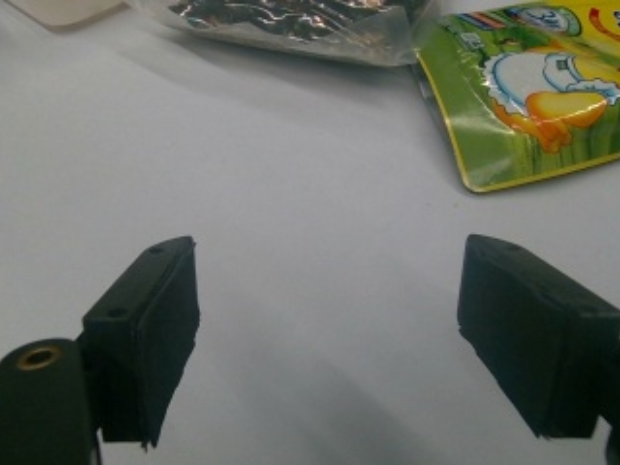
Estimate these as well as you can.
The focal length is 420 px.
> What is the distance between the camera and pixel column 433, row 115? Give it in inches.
8.6 in.
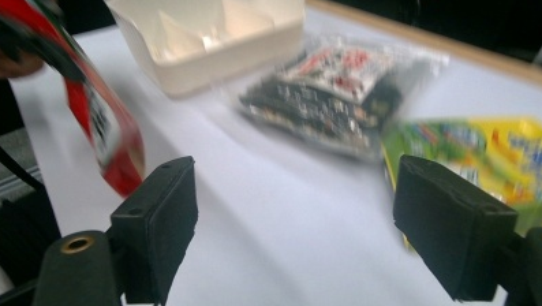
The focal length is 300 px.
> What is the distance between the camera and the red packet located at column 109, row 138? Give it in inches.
7.6 in.
